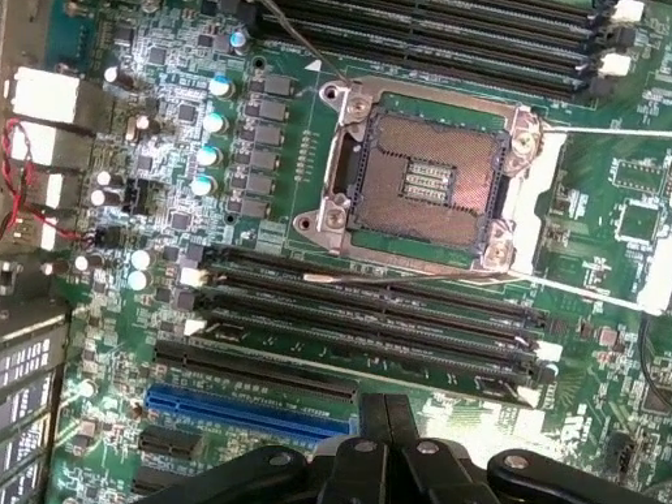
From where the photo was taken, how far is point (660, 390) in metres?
0.22

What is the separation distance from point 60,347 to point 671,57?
0.29 m

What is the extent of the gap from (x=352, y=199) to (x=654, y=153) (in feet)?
0.42

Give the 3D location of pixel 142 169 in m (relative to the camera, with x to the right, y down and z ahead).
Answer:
(-0.083, -0.035, 0.222)

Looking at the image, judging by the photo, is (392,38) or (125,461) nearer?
(392,38)

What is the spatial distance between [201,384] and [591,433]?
0.574 ft

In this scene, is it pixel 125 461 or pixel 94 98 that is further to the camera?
pixel 125 461

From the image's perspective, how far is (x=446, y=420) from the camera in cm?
22.4

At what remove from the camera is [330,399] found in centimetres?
21.9

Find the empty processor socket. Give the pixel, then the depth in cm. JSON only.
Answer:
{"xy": [431, 180], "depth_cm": 21.5}

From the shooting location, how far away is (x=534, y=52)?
0.681ft

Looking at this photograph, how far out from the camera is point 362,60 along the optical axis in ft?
0.70

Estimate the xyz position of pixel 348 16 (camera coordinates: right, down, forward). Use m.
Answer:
(0.005, -0.097, 0.211)

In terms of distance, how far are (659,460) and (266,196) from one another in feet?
0.68

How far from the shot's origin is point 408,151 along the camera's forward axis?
0.21 meters

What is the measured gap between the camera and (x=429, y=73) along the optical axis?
21.3cm

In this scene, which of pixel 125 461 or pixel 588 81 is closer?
pixel 588 81

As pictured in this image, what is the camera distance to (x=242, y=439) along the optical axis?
0.756 ft
